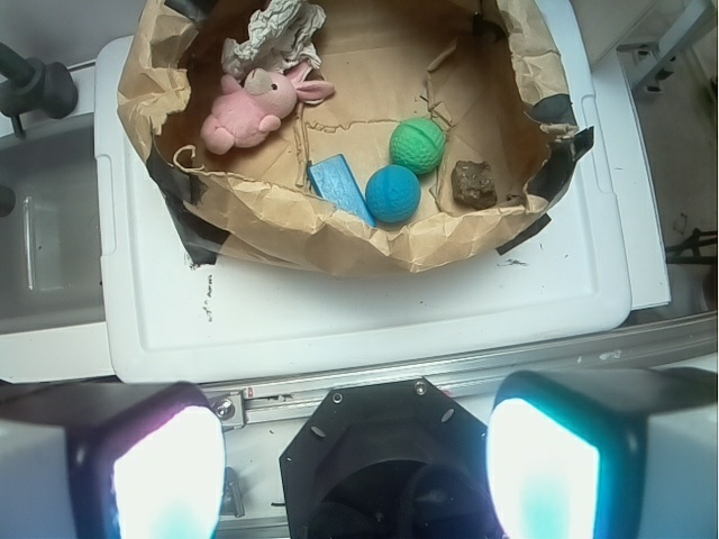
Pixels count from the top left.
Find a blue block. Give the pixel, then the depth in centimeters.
(340, 189), 28.2 centimetres
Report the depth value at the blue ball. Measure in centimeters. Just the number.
26.8
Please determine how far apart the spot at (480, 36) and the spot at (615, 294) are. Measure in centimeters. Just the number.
24.0
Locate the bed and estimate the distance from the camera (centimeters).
Not in frame
